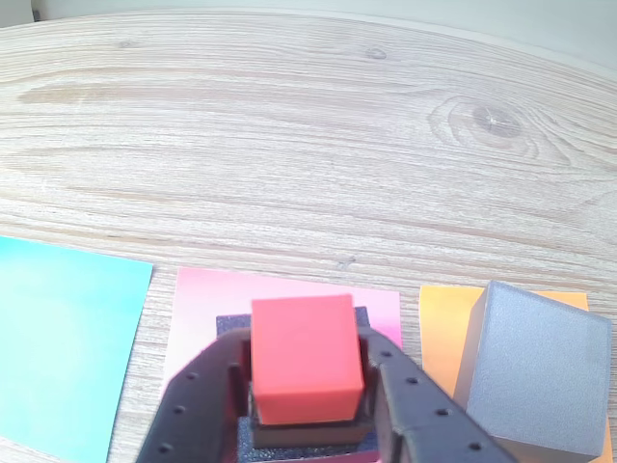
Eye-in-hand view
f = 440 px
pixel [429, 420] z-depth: 0.082m
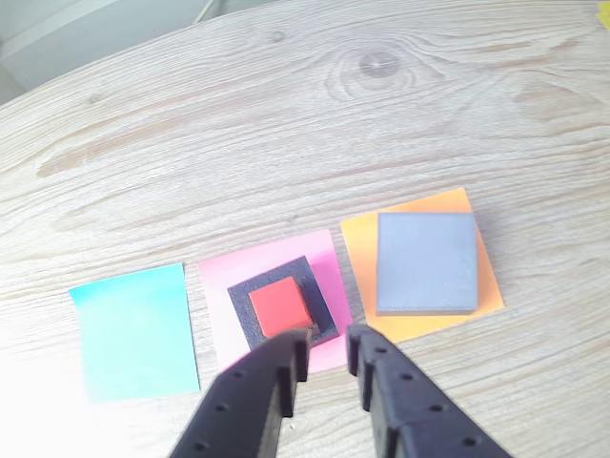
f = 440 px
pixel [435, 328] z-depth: 0.314m
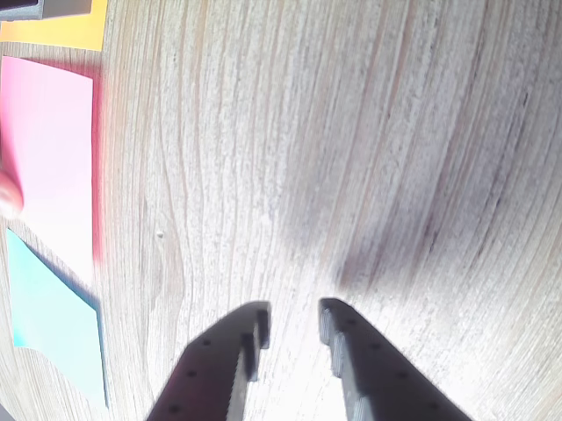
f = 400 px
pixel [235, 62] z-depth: 0.136m
